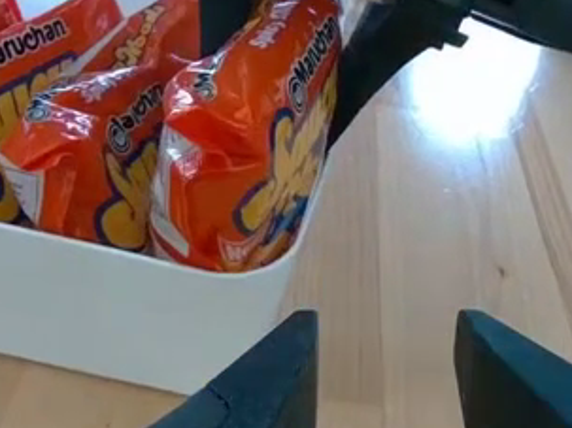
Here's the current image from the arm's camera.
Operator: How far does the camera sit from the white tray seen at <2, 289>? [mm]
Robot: The camera is 207mm from the white tray seen at <2, 289>.
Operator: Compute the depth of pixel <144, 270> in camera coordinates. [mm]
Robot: 180mm from the camera.
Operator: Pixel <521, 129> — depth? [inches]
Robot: I'd estimate 16.5in.
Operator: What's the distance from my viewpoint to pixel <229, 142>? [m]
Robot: Somewhere near 0.162m.
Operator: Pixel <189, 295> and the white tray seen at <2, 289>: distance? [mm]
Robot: They're about 68mm apart.
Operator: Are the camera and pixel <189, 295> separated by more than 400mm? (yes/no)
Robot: no
